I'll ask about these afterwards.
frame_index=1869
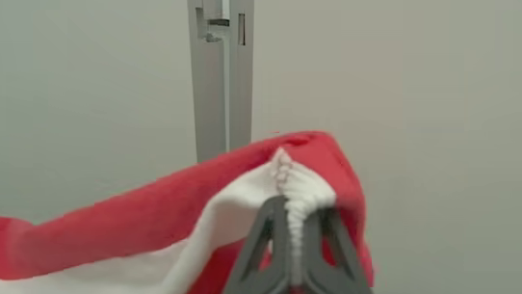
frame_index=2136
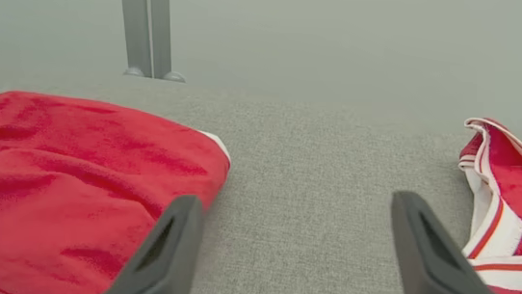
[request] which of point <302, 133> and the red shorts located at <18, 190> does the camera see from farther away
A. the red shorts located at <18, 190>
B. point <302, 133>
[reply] B
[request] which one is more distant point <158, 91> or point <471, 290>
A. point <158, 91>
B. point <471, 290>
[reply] A
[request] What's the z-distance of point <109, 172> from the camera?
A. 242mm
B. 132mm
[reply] A
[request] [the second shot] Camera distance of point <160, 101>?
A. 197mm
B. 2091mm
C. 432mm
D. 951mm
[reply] C
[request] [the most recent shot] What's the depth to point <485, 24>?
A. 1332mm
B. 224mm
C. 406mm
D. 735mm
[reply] D
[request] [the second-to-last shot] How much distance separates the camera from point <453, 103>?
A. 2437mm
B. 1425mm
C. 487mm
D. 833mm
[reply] C
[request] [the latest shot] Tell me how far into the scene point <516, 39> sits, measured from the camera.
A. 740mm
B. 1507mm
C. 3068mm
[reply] A
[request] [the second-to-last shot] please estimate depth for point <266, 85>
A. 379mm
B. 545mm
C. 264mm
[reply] B
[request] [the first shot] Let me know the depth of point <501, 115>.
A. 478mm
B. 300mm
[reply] A
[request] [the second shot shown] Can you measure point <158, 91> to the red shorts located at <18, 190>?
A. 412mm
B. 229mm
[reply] B
